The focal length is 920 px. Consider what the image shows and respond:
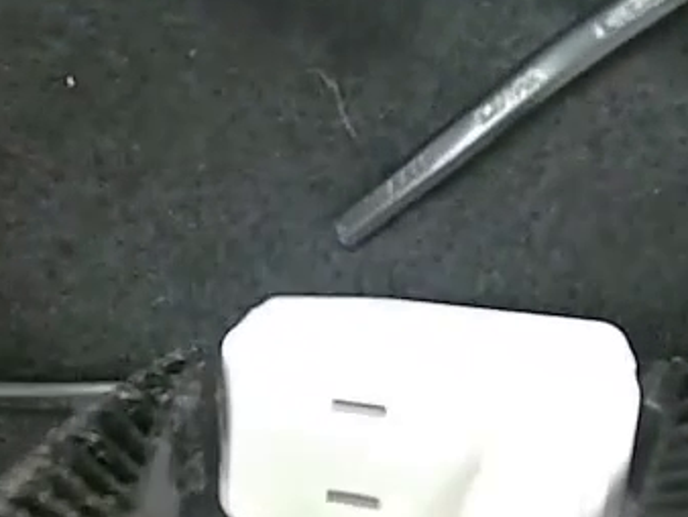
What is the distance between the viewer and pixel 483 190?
116 millimetres

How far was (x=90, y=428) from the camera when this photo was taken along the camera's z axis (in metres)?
0.107

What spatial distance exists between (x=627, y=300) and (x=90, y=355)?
0.072 metres

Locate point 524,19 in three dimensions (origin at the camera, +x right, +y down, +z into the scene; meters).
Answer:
(0.021, -0.028, 0.108)

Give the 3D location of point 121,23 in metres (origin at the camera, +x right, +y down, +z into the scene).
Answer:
(-0.026, -0.028, 0.108)

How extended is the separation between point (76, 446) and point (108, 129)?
39mm

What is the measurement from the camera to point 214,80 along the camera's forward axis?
0.111 meters

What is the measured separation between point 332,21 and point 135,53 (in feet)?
0.078

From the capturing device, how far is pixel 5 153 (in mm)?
114

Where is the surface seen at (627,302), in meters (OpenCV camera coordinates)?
(0.037, 0.006, 0.123)

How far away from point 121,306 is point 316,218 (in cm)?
2.9

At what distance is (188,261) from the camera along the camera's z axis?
0.120 meters

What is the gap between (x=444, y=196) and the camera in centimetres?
11.7

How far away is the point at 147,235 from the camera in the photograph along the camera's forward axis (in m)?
0.119

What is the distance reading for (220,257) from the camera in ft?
0.394

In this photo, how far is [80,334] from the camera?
0.409ft

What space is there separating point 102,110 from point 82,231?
16mm
